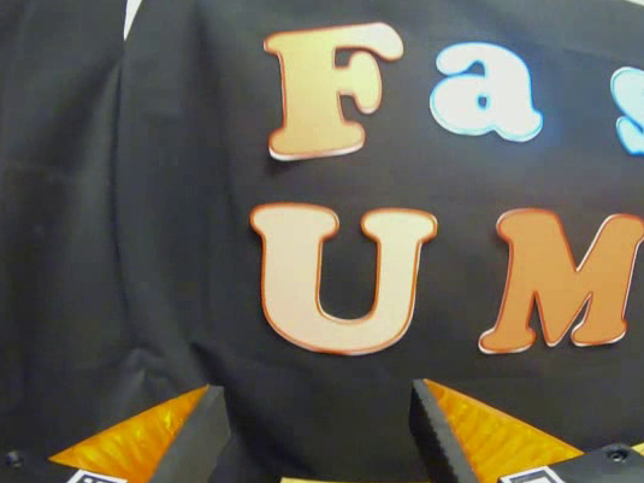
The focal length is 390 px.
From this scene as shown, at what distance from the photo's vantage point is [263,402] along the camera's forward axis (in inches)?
24.96

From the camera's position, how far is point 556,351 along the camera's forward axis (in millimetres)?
626

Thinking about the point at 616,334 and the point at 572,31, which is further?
the point at 616,334

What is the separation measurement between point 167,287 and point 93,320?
0.168 meters

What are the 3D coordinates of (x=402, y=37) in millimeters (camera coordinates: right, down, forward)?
(133, -370, 532)

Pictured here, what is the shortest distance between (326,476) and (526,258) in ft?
2.078

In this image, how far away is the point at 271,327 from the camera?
2.040 ft

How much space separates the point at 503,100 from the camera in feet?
1.732

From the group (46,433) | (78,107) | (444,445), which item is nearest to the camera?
(444,445)

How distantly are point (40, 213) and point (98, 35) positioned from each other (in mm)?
422

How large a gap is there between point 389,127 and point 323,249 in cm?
23.6

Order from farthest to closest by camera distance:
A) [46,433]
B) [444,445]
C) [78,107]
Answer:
[78,107]
[46,433]
[444,445]

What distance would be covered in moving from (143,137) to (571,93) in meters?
0.779

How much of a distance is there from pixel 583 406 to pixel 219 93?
1.082 metres

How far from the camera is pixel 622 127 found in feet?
1.731

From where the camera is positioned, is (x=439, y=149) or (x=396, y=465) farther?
(x=396, y=465)

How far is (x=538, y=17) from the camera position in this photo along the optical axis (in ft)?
1.596

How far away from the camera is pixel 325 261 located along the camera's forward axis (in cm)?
58.8

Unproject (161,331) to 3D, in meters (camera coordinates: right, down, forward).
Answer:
(-0.302, 0.199, 0.671)

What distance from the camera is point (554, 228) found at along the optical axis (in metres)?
0.571

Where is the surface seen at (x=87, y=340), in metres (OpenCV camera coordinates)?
(-0.435, 0.217, 0.603)

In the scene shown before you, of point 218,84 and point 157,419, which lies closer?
point 157,419

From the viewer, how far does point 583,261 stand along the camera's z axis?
0.583 m
